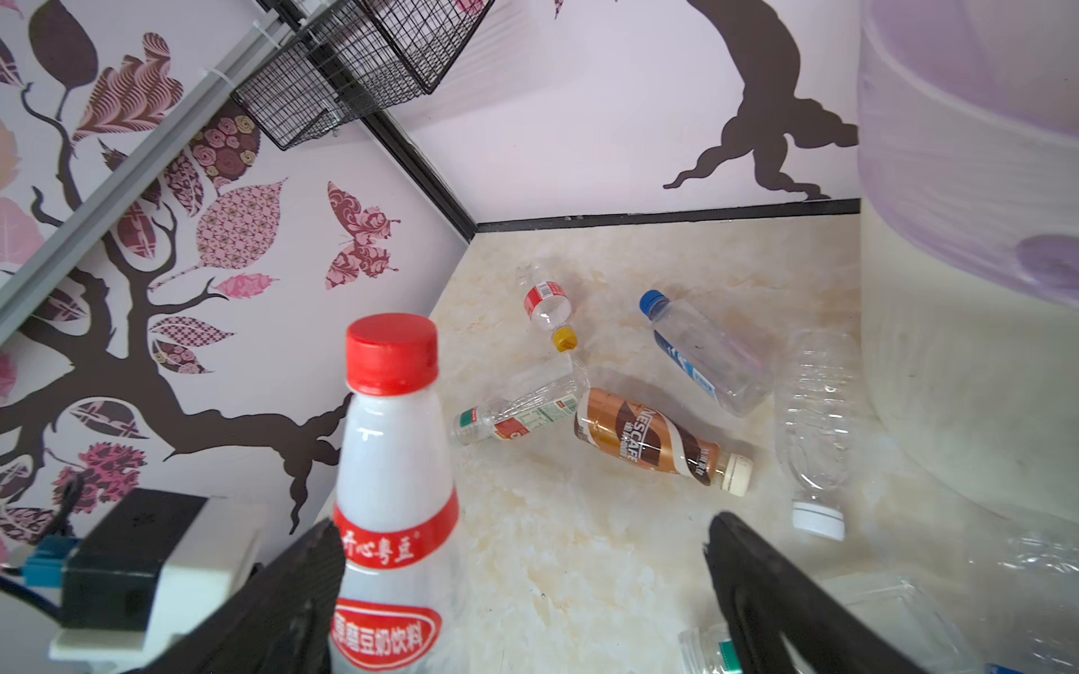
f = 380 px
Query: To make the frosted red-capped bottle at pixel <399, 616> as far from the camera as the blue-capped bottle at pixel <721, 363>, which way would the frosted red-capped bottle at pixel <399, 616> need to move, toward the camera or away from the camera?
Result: away from the camera
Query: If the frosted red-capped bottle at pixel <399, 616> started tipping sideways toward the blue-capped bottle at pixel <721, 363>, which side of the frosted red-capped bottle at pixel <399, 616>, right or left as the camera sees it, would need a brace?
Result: right
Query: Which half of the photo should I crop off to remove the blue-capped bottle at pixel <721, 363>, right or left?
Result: right
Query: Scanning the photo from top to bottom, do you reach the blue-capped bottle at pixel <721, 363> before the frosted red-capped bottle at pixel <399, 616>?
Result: yes
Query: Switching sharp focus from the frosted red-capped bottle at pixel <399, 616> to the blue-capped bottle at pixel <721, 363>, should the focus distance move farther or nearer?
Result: farther
